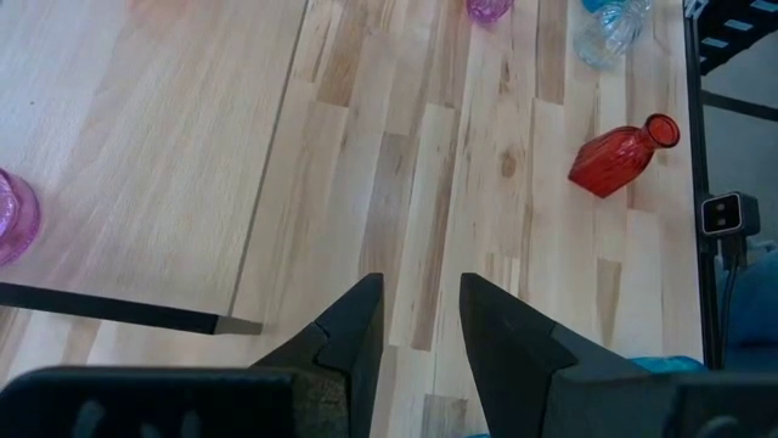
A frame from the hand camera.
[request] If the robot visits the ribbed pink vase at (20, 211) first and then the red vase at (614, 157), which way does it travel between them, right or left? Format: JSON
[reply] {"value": "right"}
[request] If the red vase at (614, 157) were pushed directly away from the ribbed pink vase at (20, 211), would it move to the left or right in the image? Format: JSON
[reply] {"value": "right"}
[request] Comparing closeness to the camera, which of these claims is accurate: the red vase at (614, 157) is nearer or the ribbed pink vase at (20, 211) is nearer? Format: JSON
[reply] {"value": "the ribbed pink vase is nearer"}
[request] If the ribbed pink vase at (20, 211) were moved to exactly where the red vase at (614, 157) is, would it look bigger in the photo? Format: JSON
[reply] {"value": "no"}
